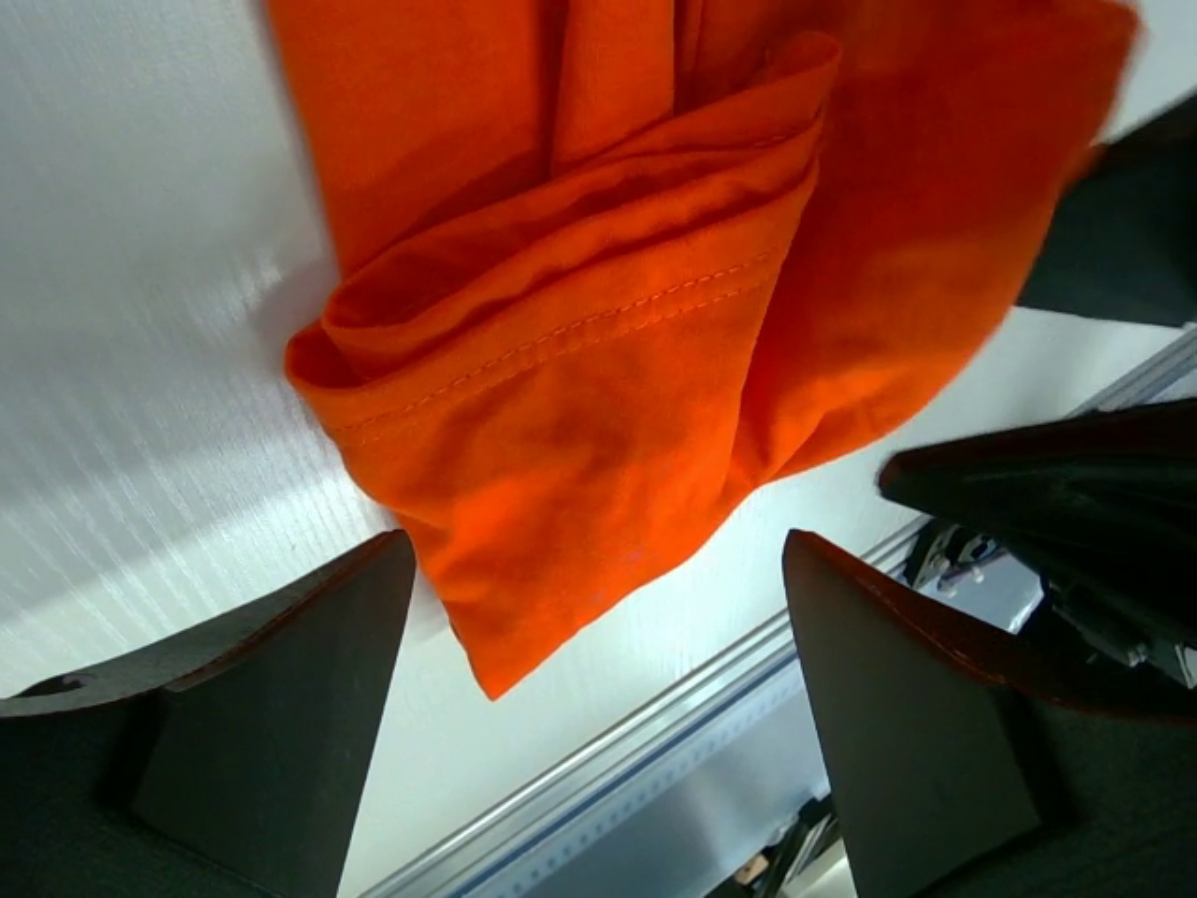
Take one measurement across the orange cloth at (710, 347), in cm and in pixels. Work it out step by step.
True size ≈ 16.4 cm
Edge pixels: (288, 347), (977, 347)
Size in the image = 977 − 288 = 689 px
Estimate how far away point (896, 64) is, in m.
0.164
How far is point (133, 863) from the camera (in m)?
0.068
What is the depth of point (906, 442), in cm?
35.7
